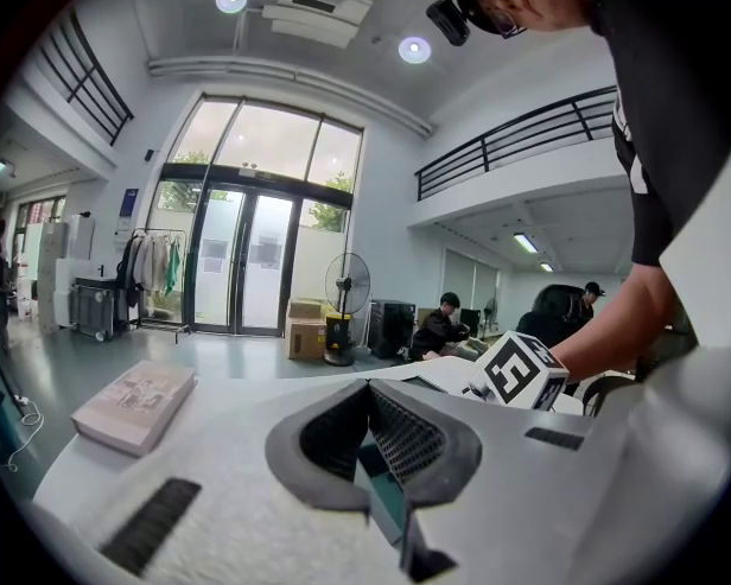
The distance from the camera to point (398, 298) comes out to 368 centimetres.
Along the camera's viewing axis, point (313, 326) is 236 centimetres out.
Along the camera's viewing axis, point (288, 246) is 289 centimetres out.
Measured in 3D, the distance from point (476, 222) to point (398, 298) is 233 centimetres.
The distance from the camera to point (504, 285) is 553 centimetres.
Point (288, 246) lies at a distance from point (504, 285) of about 690 centimetres.
As the crow flies, point (313, 326) to point (334, 220) is 203 centimetres.
The distance from the camera to point (476, 222) is 327 centimetres.
